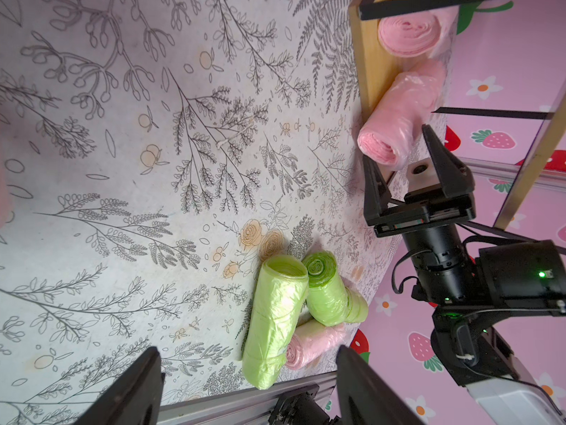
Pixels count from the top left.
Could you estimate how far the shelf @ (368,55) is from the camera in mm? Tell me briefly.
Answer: 272 mm from the camera.
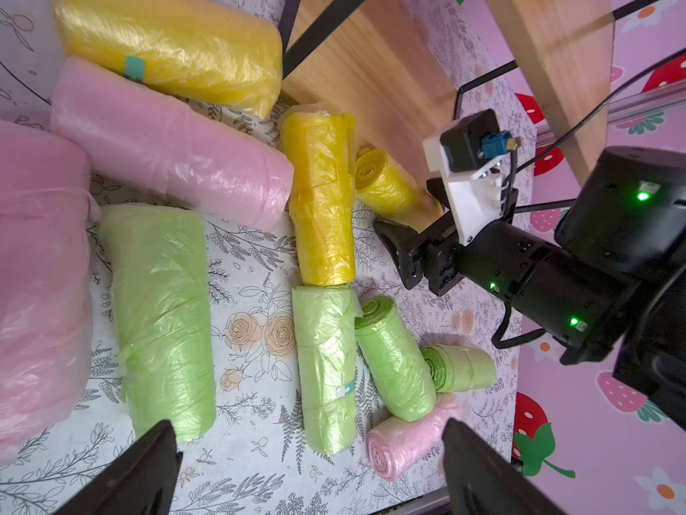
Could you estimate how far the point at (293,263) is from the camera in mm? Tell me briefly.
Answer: 268 mm from the camera.
